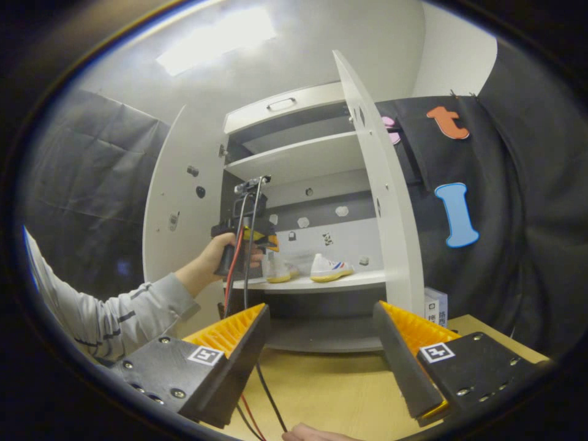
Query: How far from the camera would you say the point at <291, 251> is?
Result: Roughly 79.8 centimeters.
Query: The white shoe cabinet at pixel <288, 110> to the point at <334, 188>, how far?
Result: Best guess: 39.6 centimeters.
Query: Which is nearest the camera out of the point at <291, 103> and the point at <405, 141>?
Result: the point at <291, 103>
